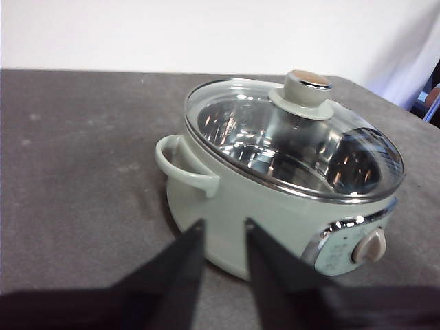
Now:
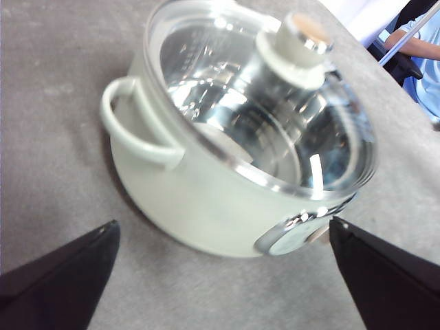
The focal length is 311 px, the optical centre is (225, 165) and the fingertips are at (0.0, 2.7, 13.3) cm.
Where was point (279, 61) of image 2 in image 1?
[291, 106]
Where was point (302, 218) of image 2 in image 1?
[336, 227]
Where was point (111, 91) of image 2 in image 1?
[161, 143]
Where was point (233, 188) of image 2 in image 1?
[264, 199]
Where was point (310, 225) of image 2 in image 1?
[347, 235]
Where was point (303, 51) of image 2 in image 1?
[307, 91]
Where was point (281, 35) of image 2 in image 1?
[287, 86]
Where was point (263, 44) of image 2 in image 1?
[275, 96]
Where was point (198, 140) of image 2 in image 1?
[230, 167]
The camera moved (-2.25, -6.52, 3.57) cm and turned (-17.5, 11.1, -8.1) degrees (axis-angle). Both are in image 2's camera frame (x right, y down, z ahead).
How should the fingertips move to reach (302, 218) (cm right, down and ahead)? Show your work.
Same point in image 1: (336, 227)
Lens distortion: small
With the camera's turn undone = (336, 227) rotated by (17.5, -11.1, 8.1) degrees = (268, 140)
Parallax in y = 140 − 218 = -78 px
Pixels from centre = 140 − 165 = -25 px
Depth = (focal length × move down − pixels from centre × move ahead) ÷ parallax = (311 × (-6.52) − (-25) × 3.57) ÷ (-78) = (-2027.72 − (-89.25)) ÷ (-78) = -1938.47 ÷ (-78) = 24.9 cm
Right of the camera = (x − centre x) × depth ÷ focal length = (302 − 225) × 24.9 ÷ 311 = 6.2 cm
Down from the camera = (y − centre y) × depth ÷ focal length = (218 − 165) × 24.9 ÷ 311 = 4.2 cm
Offset = (right, down, depth) − fingertips = (6.2, 4.2, 24.9) − (0.0, 2.7, 13.3) = (6.2, 1.5, 11.6) cm
Would the fingertips close on that exact spot? no
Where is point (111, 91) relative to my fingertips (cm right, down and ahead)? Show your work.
Same point in image 1: (161, 143)
Lens distortion: small
With the camera's turn undone = (161, 143) rotated by (17.5, -11.1, 8.1) degrees = (98, 22)
Parallax in y = 22 − 91 = -69 px
Pixels from centre = 22 − 165 = -143 px
Depth = (focal length × move down − pixels from centre × move ahead) ÷ parallax = (311 × (-6.52) − (-143) × 3.57) ÷ (-69) = (-2027.72 − (-510.51)) ÷ (-69) = -1517.21 ÷ (-69) = 22.0 cm
Right of the camera = (x − centre x) × depth ÷ focal length = (111 − 225) × 22.0 ÷ 311 = -8.1 cm
Down from the camera = (y − centre y) × depth ÷ focal length = (91 − 165) × 22.0 ÷ 311 = -5.2 cm
Offset = (right, down, depth) − fingertips = (-8.1, -5.2, 22.0) − (0.0, 2.7, 13.3) = (-8.1, -7.9, 8.7) cm
Would the fingertips close on that exact spot? no
